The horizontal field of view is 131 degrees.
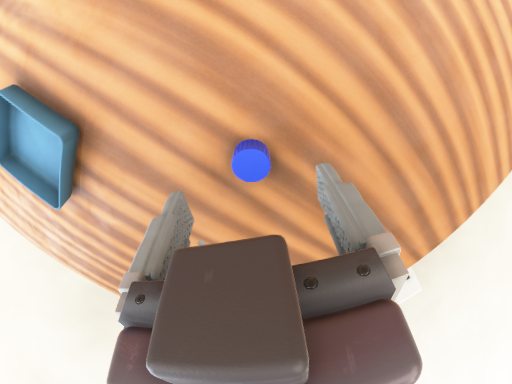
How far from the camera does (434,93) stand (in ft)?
0.440

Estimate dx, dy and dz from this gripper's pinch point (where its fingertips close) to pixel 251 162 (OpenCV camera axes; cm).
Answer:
(0.0, -2.2, -0.1)

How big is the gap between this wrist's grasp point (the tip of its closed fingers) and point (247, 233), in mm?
79

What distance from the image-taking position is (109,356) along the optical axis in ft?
2.653

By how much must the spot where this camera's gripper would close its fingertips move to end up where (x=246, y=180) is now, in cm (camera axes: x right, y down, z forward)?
(-0.3, -1.0, 0.8)

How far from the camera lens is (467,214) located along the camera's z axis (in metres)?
0.219

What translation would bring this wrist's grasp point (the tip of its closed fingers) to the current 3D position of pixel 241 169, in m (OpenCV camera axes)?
(-0.007, -0.017, 0.003)

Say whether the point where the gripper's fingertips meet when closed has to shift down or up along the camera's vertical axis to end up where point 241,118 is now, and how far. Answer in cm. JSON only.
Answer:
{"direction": "up", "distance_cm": 5.4}

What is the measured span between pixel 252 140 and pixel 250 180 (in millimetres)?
30

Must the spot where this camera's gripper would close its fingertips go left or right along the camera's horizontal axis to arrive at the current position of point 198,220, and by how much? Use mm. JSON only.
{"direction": "left", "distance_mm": 53}

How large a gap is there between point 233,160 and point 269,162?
26 mm

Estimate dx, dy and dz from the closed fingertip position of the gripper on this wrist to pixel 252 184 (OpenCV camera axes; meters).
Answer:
(0.001, -0.008, 0.032)

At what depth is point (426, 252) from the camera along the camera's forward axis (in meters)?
0.262

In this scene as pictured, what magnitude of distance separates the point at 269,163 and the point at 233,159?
2.6cm

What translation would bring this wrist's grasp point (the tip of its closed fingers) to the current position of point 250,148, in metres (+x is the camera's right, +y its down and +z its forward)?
(0.000, -0.031, -0.007)

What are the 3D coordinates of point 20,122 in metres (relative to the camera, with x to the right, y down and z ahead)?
(-0.255, -0.075, 0.136)

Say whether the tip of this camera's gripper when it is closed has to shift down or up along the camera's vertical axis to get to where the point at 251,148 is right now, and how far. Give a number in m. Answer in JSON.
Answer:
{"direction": "up", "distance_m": 0.031}

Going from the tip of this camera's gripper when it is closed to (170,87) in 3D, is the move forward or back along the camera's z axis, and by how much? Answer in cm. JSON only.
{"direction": "back", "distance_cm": 1.8}

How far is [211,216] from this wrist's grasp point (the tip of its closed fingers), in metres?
0.070

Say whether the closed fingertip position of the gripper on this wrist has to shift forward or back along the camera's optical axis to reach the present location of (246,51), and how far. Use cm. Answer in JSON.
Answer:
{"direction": "back", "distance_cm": 3.1}
